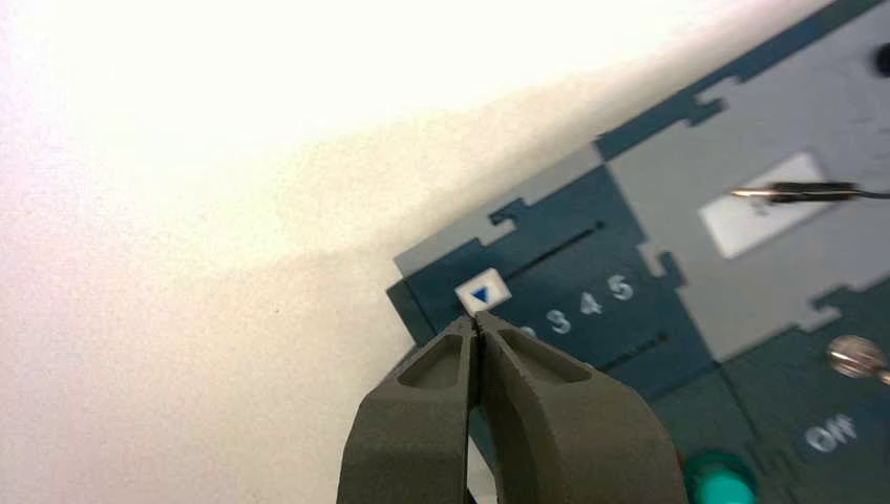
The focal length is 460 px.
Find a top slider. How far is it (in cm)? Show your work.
Position in the image: (470, 297)
Edge pixels: (463, 304), (502, 280)
Span in pixels = √((502 − 463)² + (304 − 280)²) = 46 px
Physical span ≈ 2.0 cm
Depth = focal length × physical span ÷ span in pixels = 460 × 2.0 ÷ 46 = 20.0 cm
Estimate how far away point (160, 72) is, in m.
0.287
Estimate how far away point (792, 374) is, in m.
0.194
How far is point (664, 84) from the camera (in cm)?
26.9
